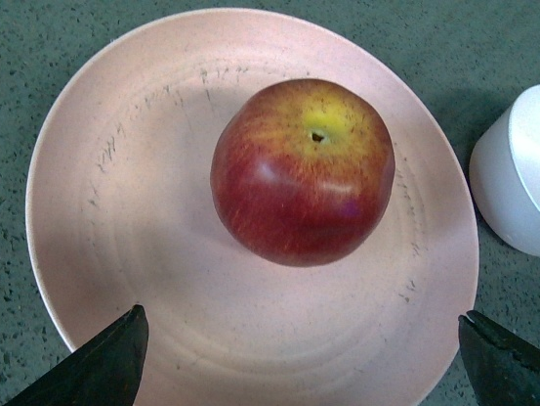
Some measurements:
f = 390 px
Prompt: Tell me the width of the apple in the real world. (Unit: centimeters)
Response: ~7.3 centimetres.

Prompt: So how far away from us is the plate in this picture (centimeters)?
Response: ~19.1 centimetres.

